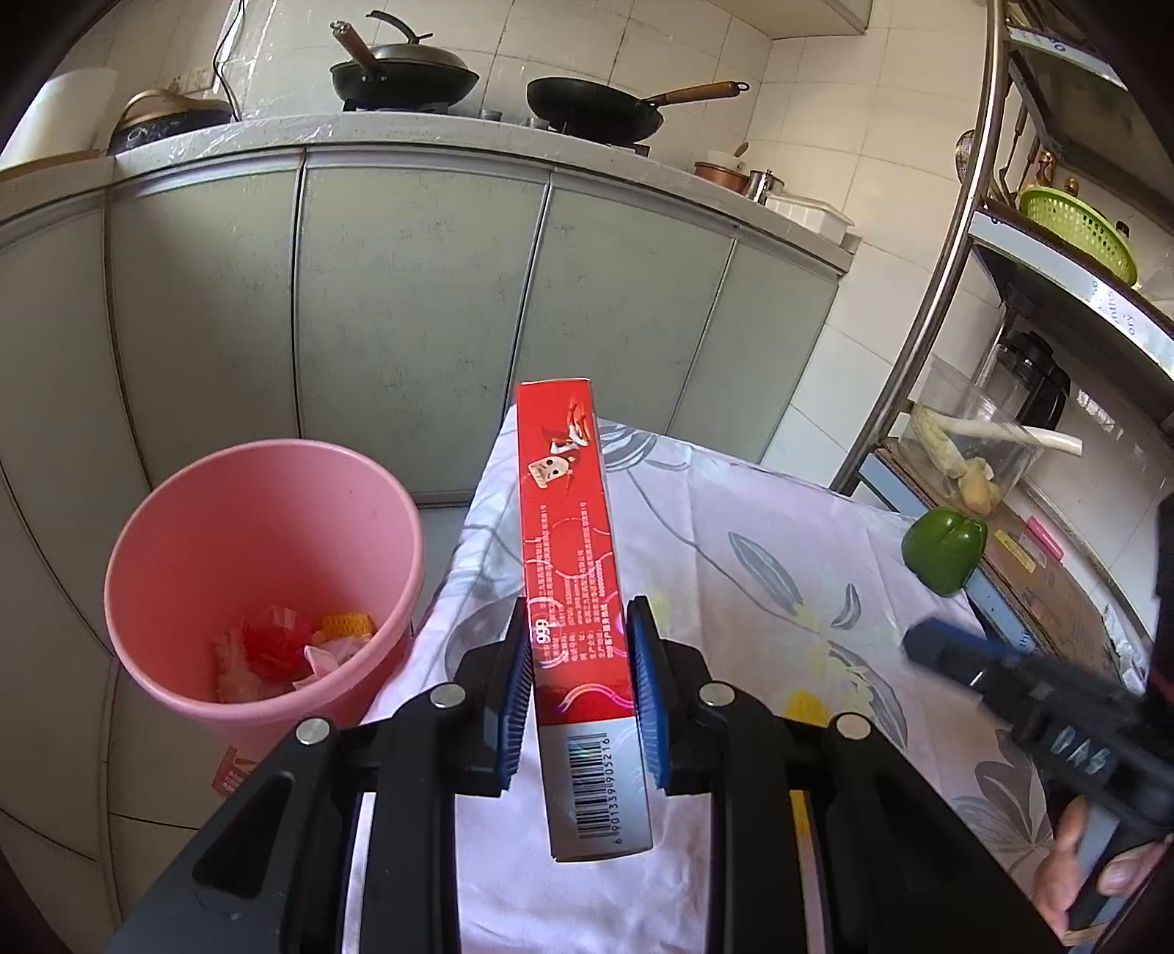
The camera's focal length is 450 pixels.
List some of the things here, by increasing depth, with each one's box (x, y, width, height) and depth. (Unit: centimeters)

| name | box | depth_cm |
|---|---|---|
| pink trash bin | [105, 440, 318, 319] | 33.0 |
| green bell pepper | [902, 507, 86, 89] | 34.5 |
| white plastic container | [766, 194, 88, 51] | 77.6 |
| copper pot | [693, 162, 56, 32] | 101.4 |

